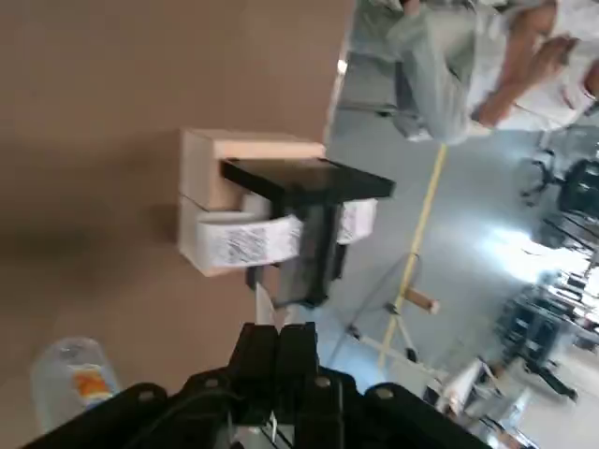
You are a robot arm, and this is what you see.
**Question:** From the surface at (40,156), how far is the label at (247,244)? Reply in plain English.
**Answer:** They're about 0.27 meters apart.

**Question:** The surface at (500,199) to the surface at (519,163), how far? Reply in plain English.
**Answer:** Best guess: 0.42 meters.

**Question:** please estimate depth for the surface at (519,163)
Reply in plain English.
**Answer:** Roughly 3.56 meters.

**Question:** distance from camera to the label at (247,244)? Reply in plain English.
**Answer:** It's 0.40 meters away.

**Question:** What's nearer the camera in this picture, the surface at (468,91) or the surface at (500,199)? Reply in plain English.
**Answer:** The surface at (468,91) is closer to the camera.

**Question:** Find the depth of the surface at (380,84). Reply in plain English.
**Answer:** The camera is 1.79 meters from the surface at (380,84).

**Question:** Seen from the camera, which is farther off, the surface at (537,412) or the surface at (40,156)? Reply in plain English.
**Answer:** It's the surface at (537,412).

